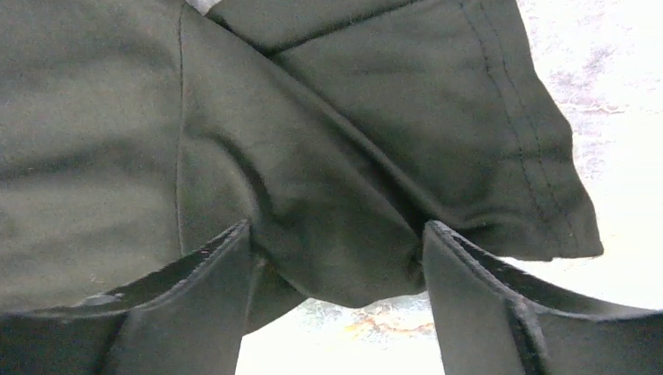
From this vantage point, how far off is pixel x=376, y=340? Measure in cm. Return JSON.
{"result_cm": 16.5}

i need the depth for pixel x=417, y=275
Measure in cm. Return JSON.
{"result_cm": 15.6}

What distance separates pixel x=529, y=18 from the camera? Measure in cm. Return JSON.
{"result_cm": 14.1}

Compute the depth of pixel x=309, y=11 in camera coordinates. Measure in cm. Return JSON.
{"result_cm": 14.1}

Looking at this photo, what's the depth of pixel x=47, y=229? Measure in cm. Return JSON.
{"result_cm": 15.8}

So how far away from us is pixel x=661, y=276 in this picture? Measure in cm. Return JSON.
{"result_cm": 15.2}

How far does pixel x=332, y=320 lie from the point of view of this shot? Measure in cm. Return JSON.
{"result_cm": 16.5}

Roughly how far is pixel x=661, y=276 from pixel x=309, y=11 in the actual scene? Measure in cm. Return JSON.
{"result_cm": 17.5}

